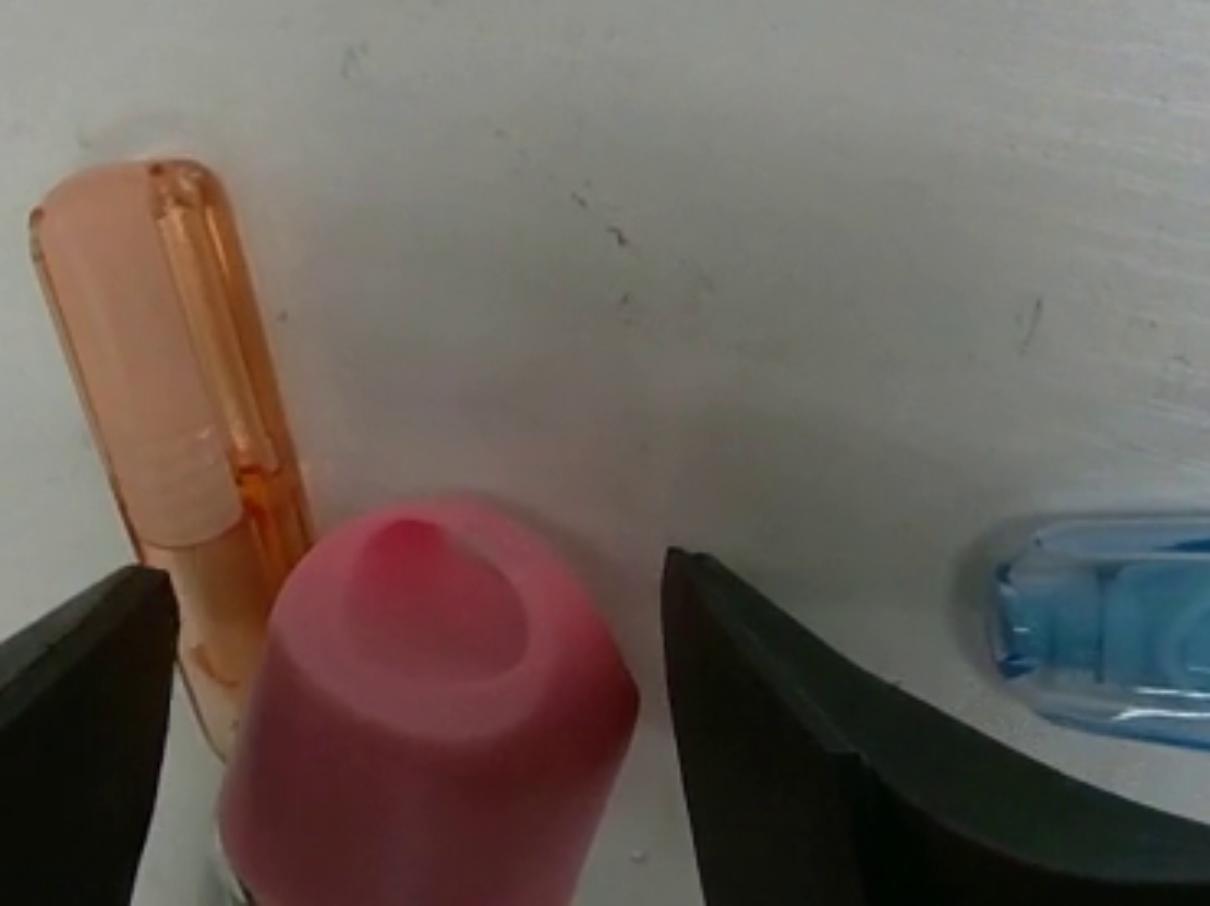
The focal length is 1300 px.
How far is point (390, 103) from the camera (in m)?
0.154
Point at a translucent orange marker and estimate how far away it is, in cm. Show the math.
Position in the image: (135, 240)
Edges: (110, 477), (284, 419)
Span in pixels = sqrt((284 - 110)^2 + (477 - 419)^2) = 183 px
Physical span ≈ 2.4 cm
Depth = focal length * physical span / span in pixels = 1300 * 2.4 / 183 = 17.0 cm
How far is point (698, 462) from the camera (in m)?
0.147
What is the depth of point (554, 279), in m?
0.150
